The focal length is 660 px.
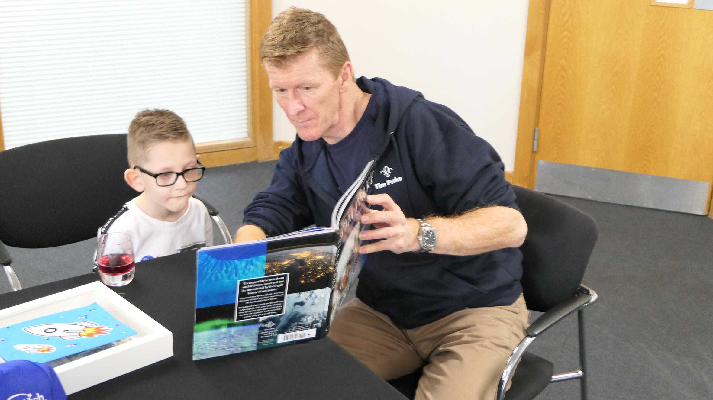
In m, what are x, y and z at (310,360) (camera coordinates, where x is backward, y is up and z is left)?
(-1.16, -0.28, 0.08)

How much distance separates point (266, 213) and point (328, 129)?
0.28 m

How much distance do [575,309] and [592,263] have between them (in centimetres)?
199

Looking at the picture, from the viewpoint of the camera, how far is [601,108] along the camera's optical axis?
161 inches

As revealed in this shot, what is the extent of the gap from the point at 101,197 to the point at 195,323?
1.14 meters

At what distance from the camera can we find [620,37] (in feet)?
12.9

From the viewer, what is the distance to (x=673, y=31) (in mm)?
3818

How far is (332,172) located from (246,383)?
0.75m

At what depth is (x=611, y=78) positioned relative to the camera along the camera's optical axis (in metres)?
4.02

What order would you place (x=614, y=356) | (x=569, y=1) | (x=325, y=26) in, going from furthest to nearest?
(x=569, y=1), (x=614, y=356), (x=325, y=26)

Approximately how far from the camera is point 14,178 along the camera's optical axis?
194cm

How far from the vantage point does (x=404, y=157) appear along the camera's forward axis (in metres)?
1.64

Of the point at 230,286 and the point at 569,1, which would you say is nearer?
the point at 230,286

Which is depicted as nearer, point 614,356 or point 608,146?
point 614,356

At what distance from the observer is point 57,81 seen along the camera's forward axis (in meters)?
3.97

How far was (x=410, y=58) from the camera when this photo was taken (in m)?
4.39

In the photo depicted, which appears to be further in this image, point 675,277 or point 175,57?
point 175,57

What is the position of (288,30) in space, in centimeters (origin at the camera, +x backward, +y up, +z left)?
(-152, 39, 16)

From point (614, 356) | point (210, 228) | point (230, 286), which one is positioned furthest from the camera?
point (614, 356)

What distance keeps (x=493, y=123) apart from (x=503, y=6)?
0.74 meters

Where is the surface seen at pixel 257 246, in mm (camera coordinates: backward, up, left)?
(-1083, -77, 164)

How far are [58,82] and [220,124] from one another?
1.12 metres

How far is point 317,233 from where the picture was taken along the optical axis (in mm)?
1114
